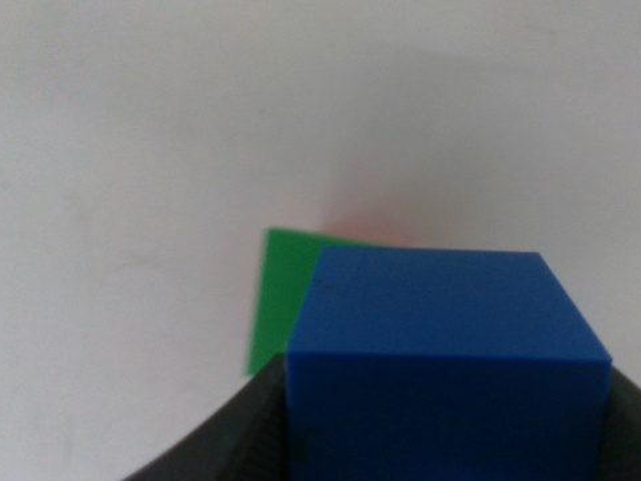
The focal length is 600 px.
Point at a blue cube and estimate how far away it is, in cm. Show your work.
Pixel: (449, 360)
Endpoints: (287, 364), (610, 364)
Size in the image = 610 - 287 = 323 px
Physical size ≈ 5.3 cm
Depth = focal length * physical size / size in the image = 600 * 5.3 / 323 = 9.8 cm
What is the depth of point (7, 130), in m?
0.29
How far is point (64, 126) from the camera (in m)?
0.29
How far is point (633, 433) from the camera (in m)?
0.09
